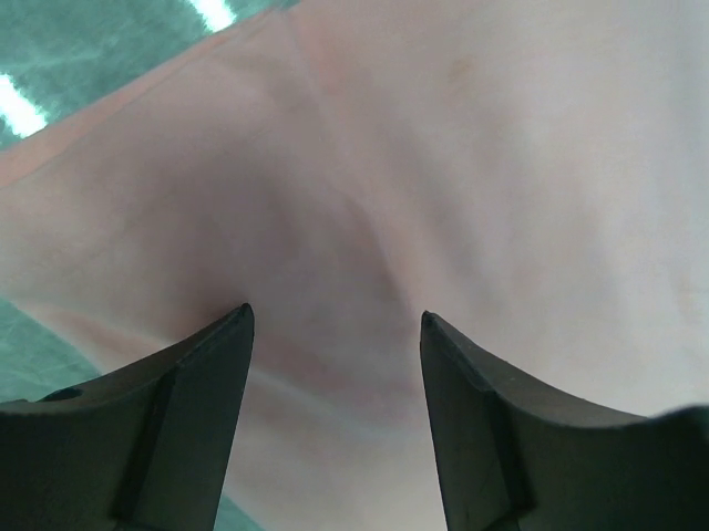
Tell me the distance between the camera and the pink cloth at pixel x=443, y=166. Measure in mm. 156 mm.
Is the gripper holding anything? No, there is nothing between the gripper's fingers.
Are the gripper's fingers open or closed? The fingers are open, with a clear gap between them.
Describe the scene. A pale pink cloth is spread over a green surface and fills most of the view. Two dark gripper fingers reach in from the bottom of the image. Bright reflections show on the green surface at the upper left.
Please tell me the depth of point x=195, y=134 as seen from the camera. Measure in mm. 130 mm.
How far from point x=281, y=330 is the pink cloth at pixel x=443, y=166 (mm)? 85 mm.
